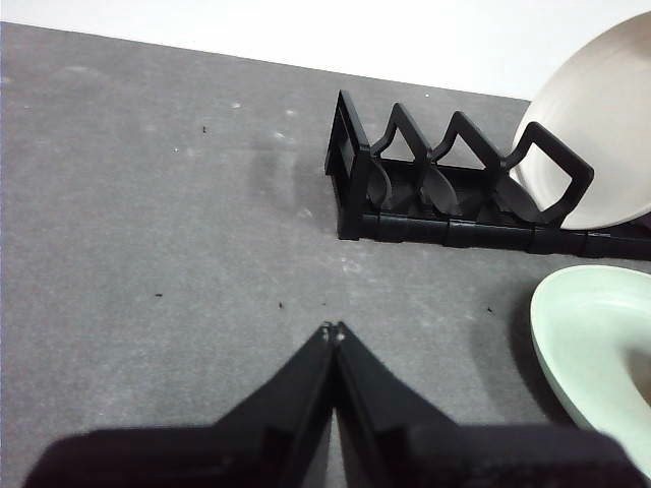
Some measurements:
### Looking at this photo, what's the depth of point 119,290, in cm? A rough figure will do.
28 cm

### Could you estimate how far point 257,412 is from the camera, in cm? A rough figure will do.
8 cm

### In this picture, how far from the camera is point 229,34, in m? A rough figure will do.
0.67 m

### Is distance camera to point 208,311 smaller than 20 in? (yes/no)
yes

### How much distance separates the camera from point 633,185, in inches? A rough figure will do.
14 in

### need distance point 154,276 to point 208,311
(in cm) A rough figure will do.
5 cm

